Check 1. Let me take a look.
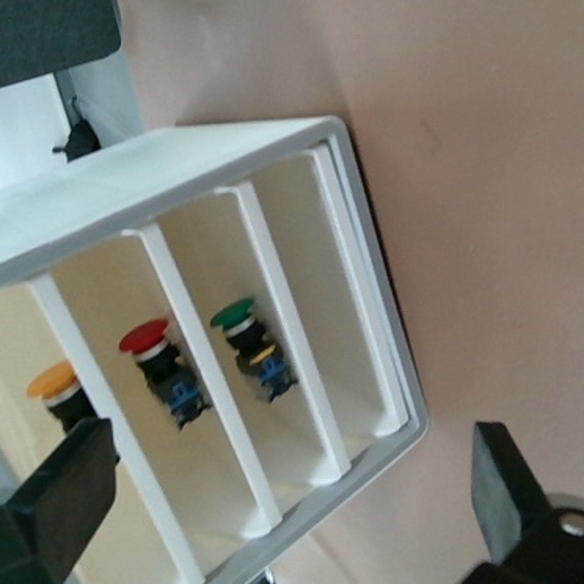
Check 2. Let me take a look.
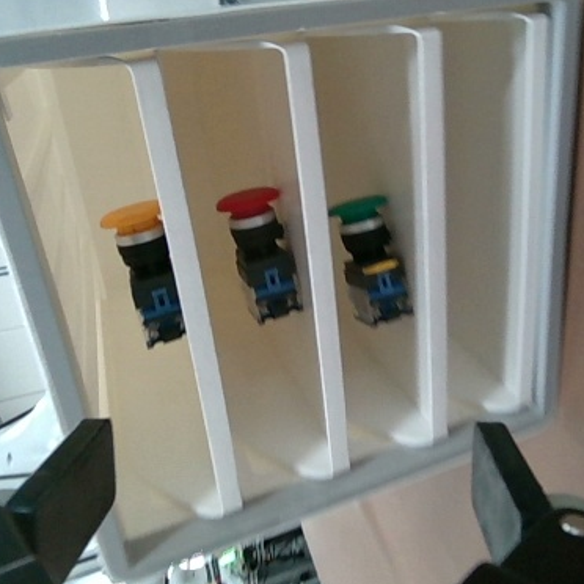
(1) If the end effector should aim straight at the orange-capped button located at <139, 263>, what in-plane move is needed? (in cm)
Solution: left: 9.5 / up: 2.7
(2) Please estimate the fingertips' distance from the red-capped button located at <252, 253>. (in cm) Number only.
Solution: 21.0
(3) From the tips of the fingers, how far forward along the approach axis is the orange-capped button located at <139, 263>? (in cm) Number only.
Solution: 17.1
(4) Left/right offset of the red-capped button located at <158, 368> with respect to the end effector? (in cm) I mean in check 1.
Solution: left: 11.7
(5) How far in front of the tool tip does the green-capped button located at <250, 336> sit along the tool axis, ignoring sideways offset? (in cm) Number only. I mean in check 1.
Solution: 30.4
